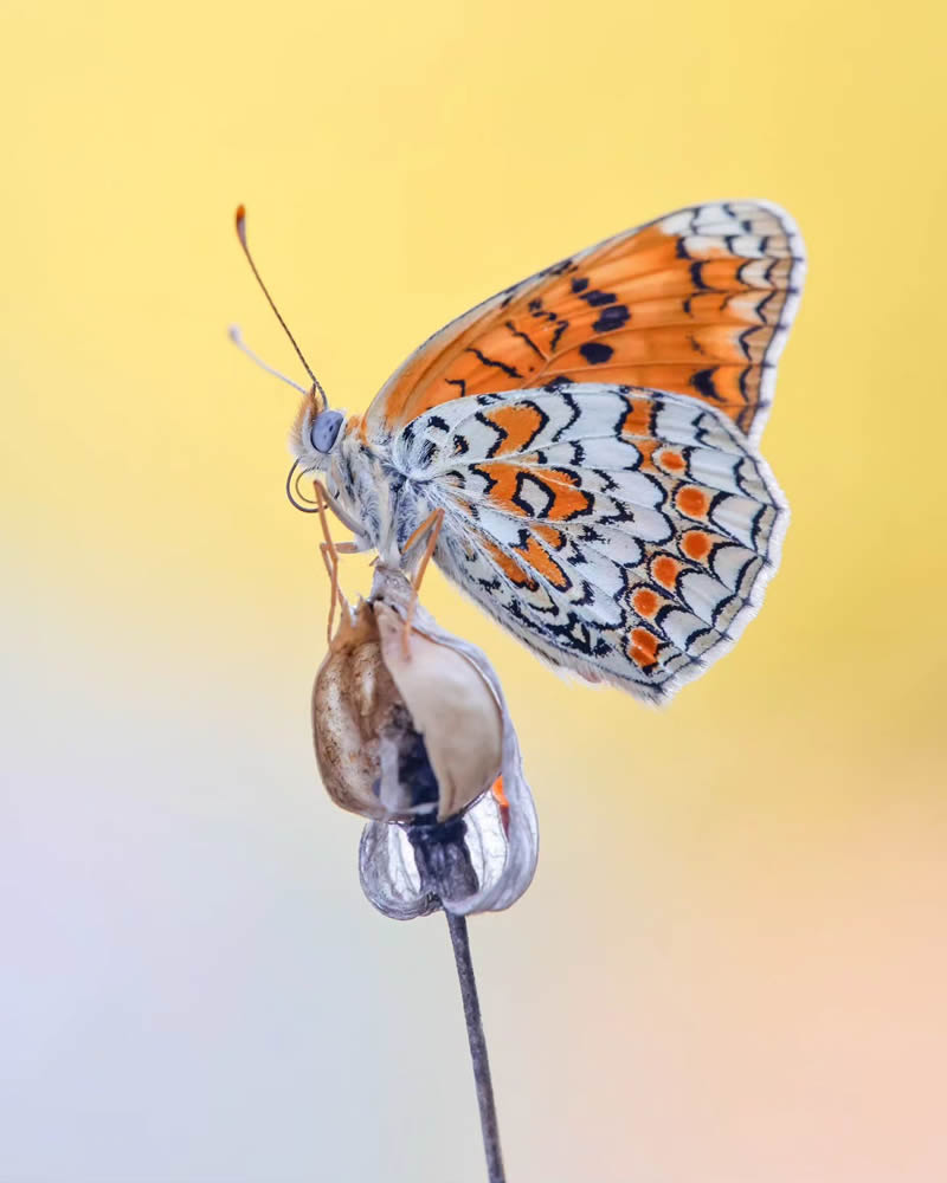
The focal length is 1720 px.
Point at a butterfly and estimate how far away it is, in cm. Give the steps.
Location: (588, 447)
Edges: (390, 561), (801, 277)
Size in the image = sqrt((801 - 390)^2 + (561 - 277)^2) = 500 px
Physical size: about 2.8 cm
Distance from the camera = focal length * physical size / size in the image = 1720 * 2.8 / 500 = 9.6 cm
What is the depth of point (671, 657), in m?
0.09
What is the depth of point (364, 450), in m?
0.10
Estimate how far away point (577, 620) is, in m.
0.10
